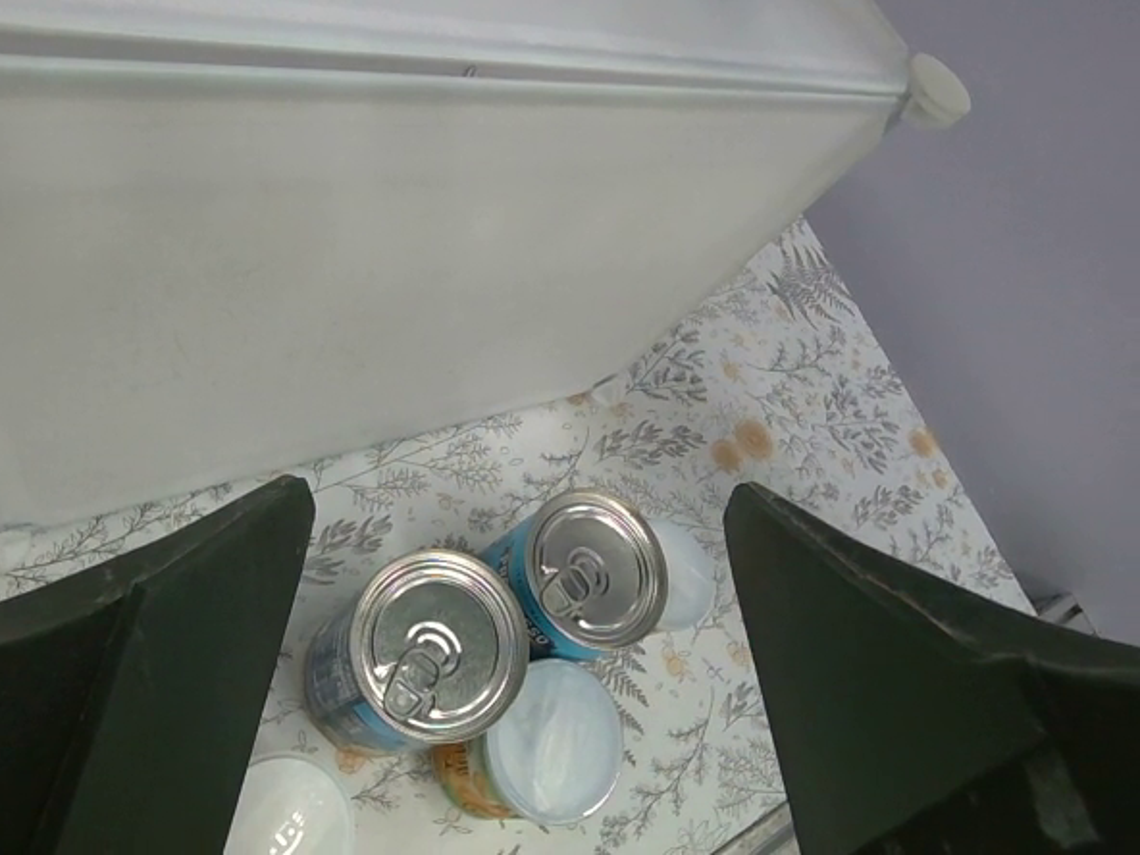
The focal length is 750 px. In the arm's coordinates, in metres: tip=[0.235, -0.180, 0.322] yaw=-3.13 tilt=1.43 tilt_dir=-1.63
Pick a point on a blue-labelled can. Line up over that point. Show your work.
Blue-labelled can: at (582, 565)
Where the gripper would land: (258, 713)
Offset right in the image ≈ 0.135 m
Offset up in the image ≈ 0.067 m
Image right, in the arm's axes = (cos(yaw), sin(yaw)) = (cos(-3.13), sin(-3.13)) = (-1.000, -0.012)
Image up, in the arm's axes = (-sin(yaw), cos(yaw)) = (0.012, -1.000)
Move = offset right × image right + offset up × image up = 0.135 × (-1.000, -0.012) + 0.067 × (0.012, -1.000) = (-0.134, -0.069) m
Target = tip + move = (0.235, -0.180) + (-0.134, -0.069) = (0.101, -0.249) m
Length of the move = √((-0.134)² + (-0.069)²) = 0.151 m
Lined up before moving (within 0.02 m)? 0.151 ≥ 0.02, so no
